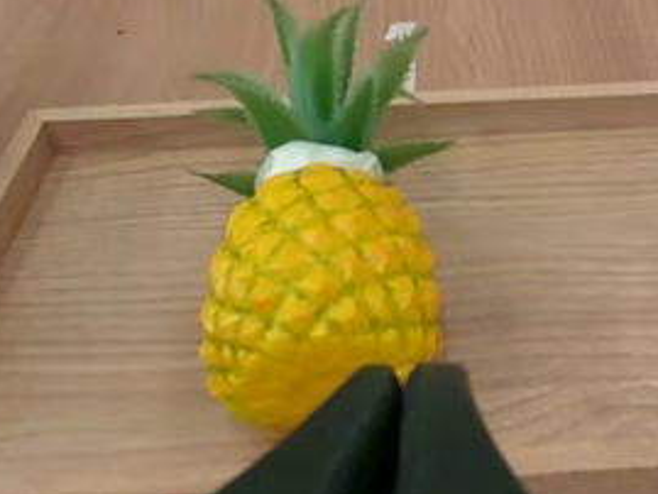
At what distance from the camera does pixel (527, 167) appear?
about 0.322 meters
At what distance from the camera does pixel (99, 414) appear?
about 0.273 meters
At what distance from the camera does pixel (1, 475) appear?
about 0.263 meters
